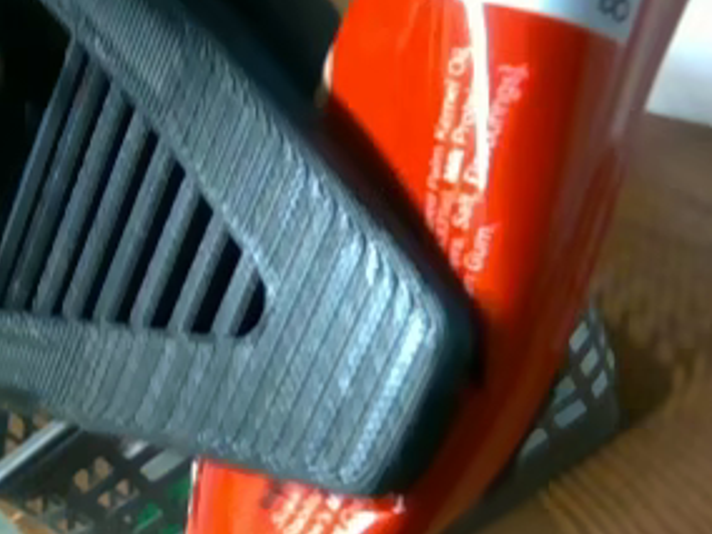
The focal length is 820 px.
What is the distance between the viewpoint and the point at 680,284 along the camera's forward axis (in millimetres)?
679

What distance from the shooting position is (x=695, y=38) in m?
0.754

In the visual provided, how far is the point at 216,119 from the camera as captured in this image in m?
0.067

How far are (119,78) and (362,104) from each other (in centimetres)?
2.4

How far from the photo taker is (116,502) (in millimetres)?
465

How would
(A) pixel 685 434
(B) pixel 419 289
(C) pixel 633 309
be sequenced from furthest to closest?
(C) pixel 633 309, (A) pixel 685 434, (B) pixel 419 289

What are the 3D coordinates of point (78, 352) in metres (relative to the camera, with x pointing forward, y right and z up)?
(0.073, -0.026, -0.008)

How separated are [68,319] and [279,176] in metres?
0.028

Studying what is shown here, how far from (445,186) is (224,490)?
0.113 ft

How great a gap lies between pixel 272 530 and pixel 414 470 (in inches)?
0.71

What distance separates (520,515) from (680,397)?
0.442 ft

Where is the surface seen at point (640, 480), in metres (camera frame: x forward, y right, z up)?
(0.554, 0.181, -0.139)

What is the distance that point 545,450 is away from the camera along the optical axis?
564 millimetres

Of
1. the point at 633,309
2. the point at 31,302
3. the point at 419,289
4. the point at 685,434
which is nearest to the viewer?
the point at 419,289

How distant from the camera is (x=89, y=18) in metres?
0.075

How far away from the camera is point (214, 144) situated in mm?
67

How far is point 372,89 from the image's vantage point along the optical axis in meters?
0.063

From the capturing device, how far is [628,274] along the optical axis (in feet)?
2.357

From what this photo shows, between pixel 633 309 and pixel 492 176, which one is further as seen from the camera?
pixel 633 309

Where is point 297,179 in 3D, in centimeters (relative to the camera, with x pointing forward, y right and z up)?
(6.2, -0.5, 0.7)

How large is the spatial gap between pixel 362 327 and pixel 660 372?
606 millimetres

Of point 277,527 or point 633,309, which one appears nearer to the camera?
point 277,527
